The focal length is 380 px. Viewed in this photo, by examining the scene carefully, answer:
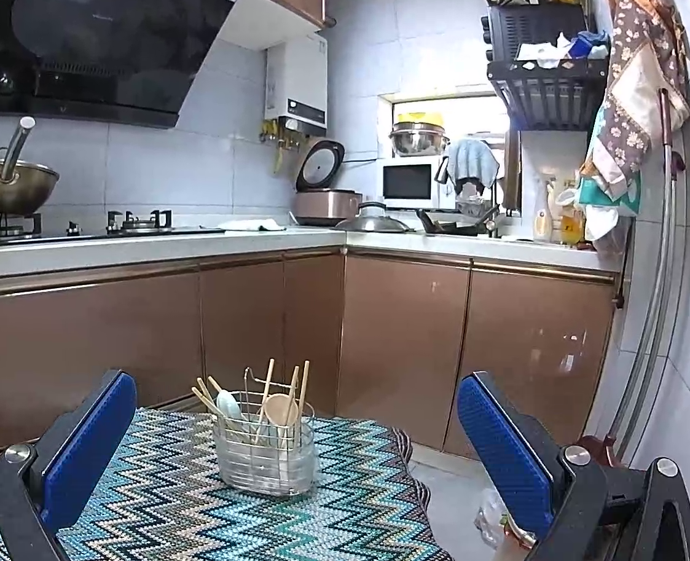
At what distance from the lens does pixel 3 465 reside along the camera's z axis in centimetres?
5.3

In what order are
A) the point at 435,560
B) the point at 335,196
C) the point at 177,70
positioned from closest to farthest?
the point at 435,560
the point at 177,70
the point at 335,196

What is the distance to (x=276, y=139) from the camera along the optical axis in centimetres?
167.0

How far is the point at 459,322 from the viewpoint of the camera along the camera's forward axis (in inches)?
43.88

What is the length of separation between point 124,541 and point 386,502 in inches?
14.07

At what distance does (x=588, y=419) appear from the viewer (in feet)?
2.945

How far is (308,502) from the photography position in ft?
1.536

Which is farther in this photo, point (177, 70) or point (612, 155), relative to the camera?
point (177, 70)

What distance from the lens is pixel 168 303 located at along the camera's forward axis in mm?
755

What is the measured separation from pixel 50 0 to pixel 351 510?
123.0cm

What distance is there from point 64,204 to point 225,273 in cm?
64.5

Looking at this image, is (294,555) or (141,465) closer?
(294,555)

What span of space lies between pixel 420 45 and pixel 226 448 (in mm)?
1881

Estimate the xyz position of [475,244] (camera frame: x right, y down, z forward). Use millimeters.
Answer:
(383, -101, 1056)

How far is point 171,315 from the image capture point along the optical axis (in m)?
0.766

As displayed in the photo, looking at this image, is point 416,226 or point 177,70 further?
point 416,226

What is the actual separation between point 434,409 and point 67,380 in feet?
3.476

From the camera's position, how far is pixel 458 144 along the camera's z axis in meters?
1.339

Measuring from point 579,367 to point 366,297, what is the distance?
0.735m

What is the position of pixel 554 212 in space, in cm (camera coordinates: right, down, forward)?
(84.1, -25.4, 132.6)

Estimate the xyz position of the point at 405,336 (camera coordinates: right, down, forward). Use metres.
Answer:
(0.200, 0.182, 1.218)

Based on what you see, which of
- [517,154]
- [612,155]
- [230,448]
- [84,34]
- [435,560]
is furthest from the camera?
[517,154]

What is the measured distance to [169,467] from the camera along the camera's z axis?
0.499m
